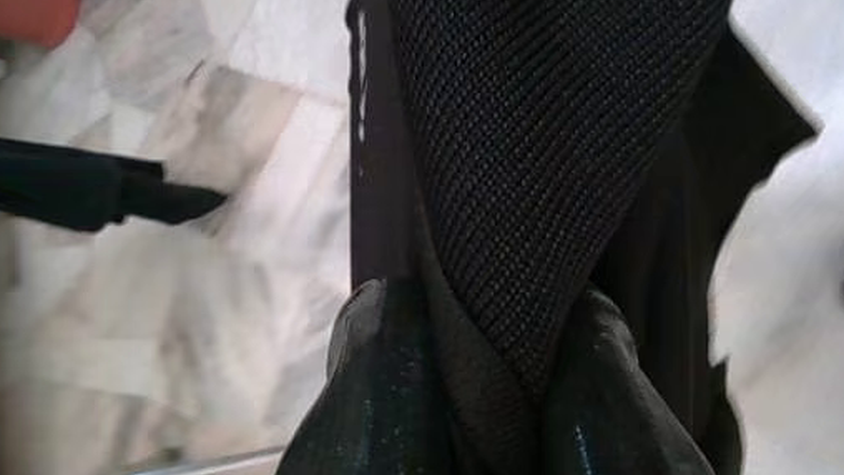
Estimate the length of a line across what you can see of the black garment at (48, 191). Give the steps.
Physical size ≈ 10.7 cm
Edges: (44, 221), (56, 146)
Apparent size = √((56 - 44)² + (221 - 146)²) = 76 px
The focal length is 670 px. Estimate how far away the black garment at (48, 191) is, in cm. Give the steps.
Distance = focal length · physical size / apparent size = 670 · 10.7 / 76 = 94.3 cm
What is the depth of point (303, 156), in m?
1.105
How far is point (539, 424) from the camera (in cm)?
6.3
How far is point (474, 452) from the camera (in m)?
0.063
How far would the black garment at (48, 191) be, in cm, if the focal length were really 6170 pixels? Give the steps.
Distance = focal length · physical size / apparent size = 6170 · 10.7 / 76 = 868.7 cm
